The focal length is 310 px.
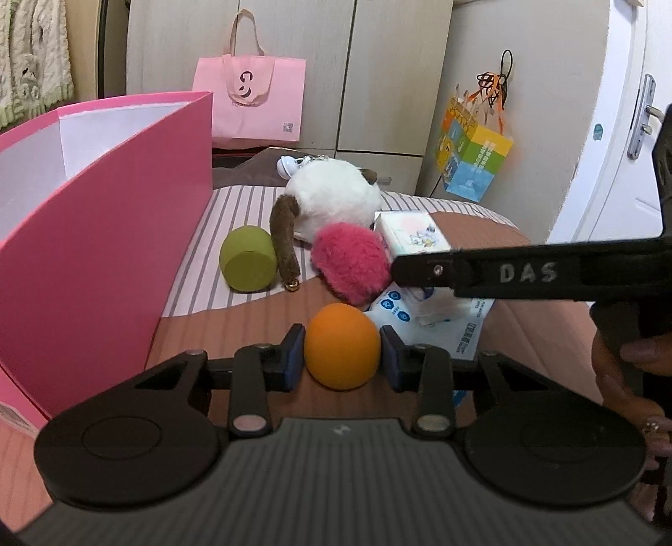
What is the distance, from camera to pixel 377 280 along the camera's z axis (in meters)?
0.19

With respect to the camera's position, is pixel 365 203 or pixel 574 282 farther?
pixel 365 203

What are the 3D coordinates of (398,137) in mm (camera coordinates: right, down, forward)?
(209, -430, 1037)

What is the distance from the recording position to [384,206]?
1.105ft

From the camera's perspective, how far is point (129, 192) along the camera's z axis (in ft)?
0.39

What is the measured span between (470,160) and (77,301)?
0.76 meters

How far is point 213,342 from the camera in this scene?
0.17 meters

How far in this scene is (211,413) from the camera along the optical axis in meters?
0.13

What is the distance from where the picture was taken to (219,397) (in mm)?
136

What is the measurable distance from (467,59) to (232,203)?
3.083 feet

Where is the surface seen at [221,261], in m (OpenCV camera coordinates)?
(-0.075, 0.002, 0.191)

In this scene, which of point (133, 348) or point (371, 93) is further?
point (371, 93)

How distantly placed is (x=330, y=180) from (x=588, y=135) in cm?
56.4

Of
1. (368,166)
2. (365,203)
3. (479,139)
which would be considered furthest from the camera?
(368,166)

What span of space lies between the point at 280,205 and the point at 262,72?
2.363ft

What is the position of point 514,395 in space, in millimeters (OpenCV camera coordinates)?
(44, 34, 64)

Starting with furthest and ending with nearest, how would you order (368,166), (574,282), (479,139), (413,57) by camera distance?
(368,166)
(413,57)
(479,139)
(574,282)

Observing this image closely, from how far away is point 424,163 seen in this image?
1126 mm

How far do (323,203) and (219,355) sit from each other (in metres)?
0.12

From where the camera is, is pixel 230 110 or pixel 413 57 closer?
pixel 230 110

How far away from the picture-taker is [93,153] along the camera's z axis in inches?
9.86

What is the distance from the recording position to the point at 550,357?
18.7cm

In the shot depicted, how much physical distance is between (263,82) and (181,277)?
72.7cm
